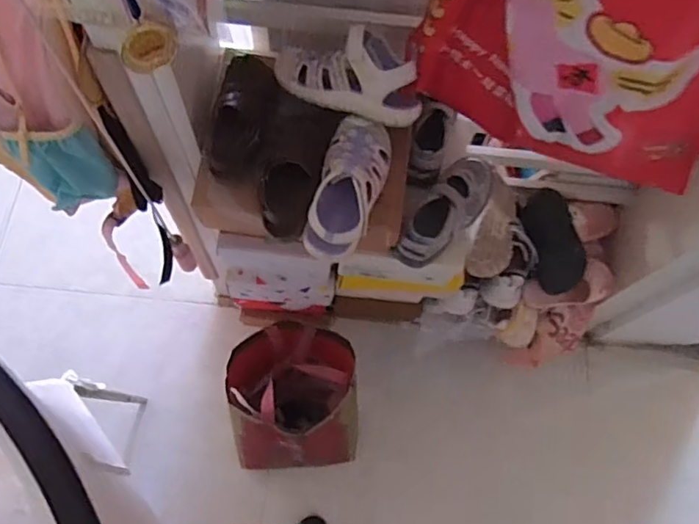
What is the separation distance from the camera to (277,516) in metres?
1.273

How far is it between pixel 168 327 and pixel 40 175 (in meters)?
0.739

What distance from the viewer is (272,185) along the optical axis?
72.6 centimetres

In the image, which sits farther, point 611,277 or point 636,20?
point 611,277

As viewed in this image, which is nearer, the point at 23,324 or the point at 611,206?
the point at 611,206

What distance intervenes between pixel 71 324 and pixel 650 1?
1.386 m

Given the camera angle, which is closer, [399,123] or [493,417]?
[399,123]

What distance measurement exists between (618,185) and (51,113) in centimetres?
107.9

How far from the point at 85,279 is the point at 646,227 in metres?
1.327

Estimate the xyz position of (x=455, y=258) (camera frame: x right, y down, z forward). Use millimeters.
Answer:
(175, -5, 914)

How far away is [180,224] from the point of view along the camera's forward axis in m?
1.078

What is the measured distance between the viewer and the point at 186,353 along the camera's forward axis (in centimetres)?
140.8

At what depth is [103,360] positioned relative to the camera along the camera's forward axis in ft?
4.595

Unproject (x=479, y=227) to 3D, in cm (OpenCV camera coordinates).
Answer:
(23.7, -6.2, 101.9)

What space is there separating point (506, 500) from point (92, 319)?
1157 millimetres

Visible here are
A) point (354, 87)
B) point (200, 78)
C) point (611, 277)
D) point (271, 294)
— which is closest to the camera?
point (354, 87)

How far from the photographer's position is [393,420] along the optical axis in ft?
4.551

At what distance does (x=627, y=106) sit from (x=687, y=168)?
13.8 cm

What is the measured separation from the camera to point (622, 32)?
0.566m

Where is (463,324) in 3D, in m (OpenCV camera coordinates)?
(0.256, 0.142, 1.239)

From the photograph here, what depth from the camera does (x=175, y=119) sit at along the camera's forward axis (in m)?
0.739

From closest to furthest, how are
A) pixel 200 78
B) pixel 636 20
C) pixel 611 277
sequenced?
pixel 636 20 → pixel 200 78 → pixel 611 277

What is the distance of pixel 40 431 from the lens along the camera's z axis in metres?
0.537
